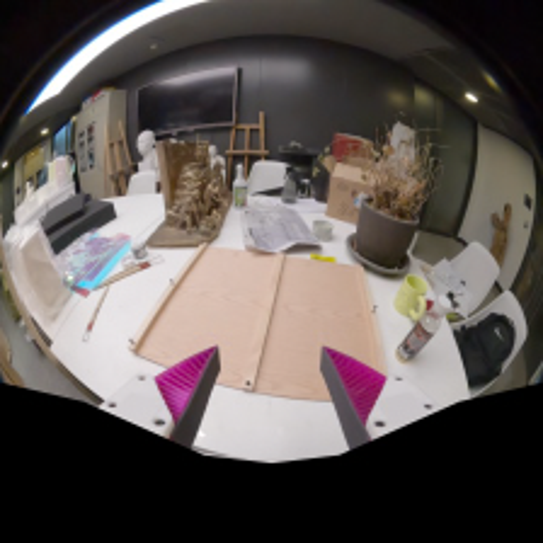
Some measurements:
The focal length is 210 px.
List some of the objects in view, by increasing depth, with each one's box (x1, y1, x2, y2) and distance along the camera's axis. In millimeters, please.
- clear glass bottle: [395, 296, 453, 361], 336 mm
- yellow-green mug: [395, 274, 429, 320], 484 mm
- wooden board: [136, 247, 385, 400], 498 mm
- brown relief sculpture: [148, 141, 230, 247], 727 mm
- newspaper: [242, 206, 320, 252], 859 mm
- cardboard box: [327, 162, 373, 225], 874 mm
- clear glass bottle: [233, 165, 247, 208], 951 mm
- clear glass bottle: [281, 167, 298, 204], 1056 mm
- white chair: [247, 160, 288, 196], 1903 mm
- white chair: [126, 172, 158, 196], 2016 mm
- wooden easel: [104, 121, 133, 196], 2084 mm
- wooden easel: [225, 112, 269, 187], 2320 mm

